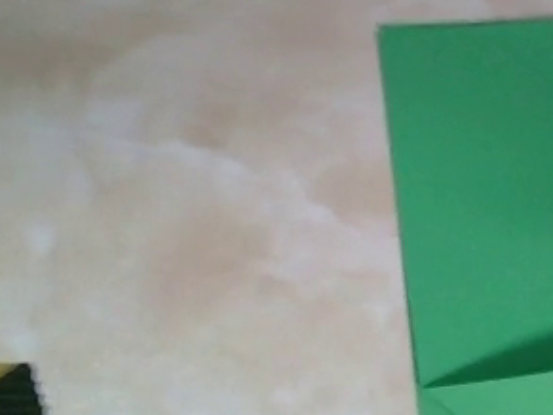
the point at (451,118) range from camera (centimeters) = 20
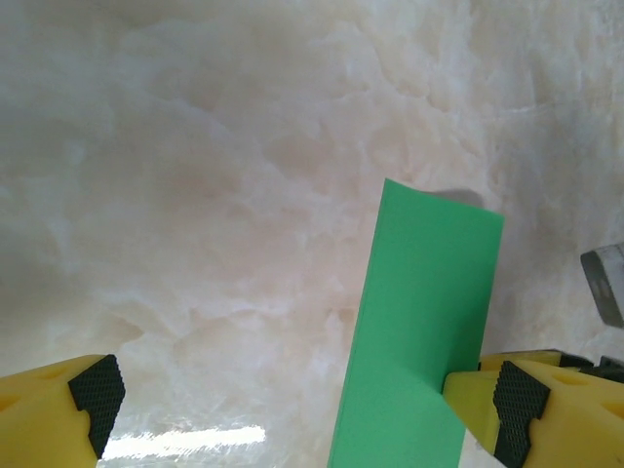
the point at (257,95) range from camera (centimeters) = 14
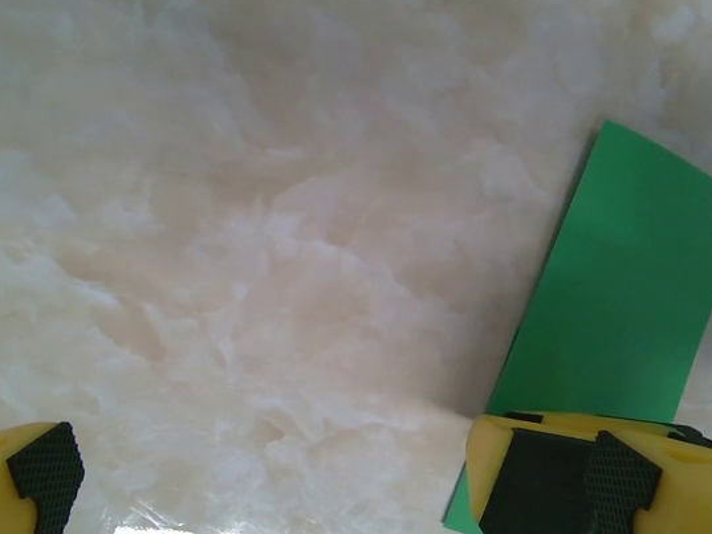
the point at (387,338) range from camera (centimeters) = 22
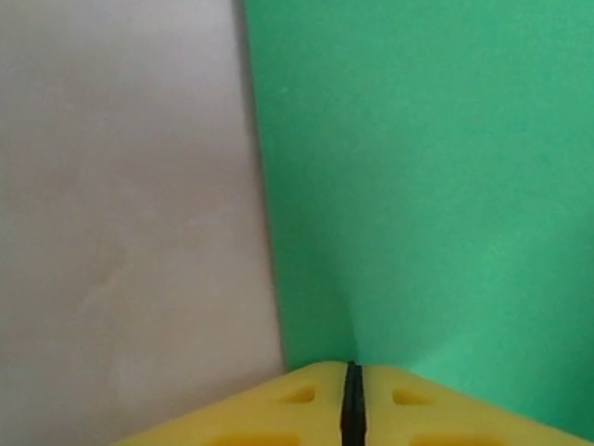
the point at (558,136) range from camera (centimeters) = 10
